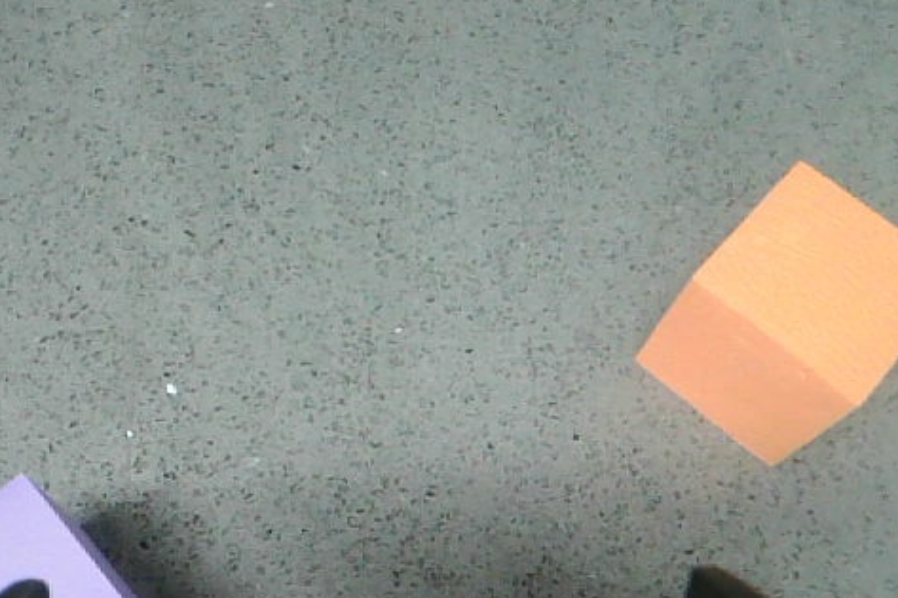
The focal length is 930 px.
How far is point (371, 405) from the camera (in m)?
0.33
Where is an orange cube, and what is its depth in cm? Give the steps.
Position in the image: (785, 331)
Opposite edges: (714, 422), (876, 214)
Span in the image = sqrt((876 - 714)^2 + (422 - 214)^2) = 264 px
True span ≈ 8.3 cm
Distance = focal length * true span / span in the image = 930 * 8.3 / 264 = 29.2 cm
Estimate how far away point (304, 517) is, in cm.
31.4
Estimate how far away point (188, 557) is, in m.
0.31
